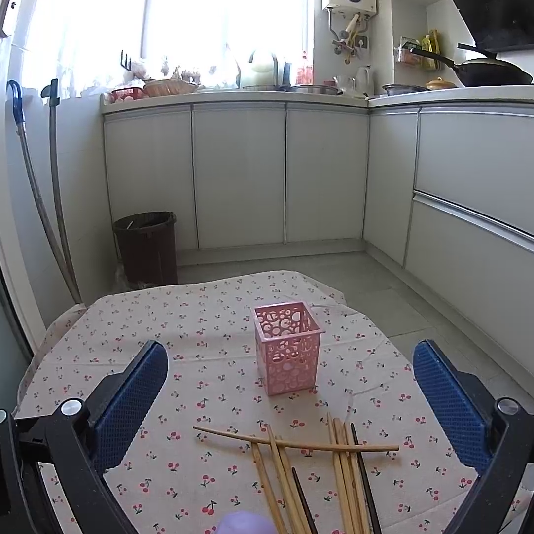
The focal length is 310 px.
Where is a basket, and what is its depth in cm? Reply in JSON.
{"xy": [276, 325], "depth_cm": 41.4}
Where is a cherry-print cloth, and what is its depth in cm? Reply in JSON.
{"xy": [178, 479], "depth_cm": 24.6}
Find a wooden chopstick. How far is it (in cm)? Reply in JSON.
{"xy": [249, 439], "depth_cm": 30.3}
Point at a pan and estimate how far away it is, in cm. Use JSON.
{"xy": [479, 72], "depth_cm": 79.4}
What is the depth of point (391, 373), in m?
0.41
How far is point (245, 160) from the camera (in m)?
1.24
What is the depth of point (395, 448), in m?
0.28
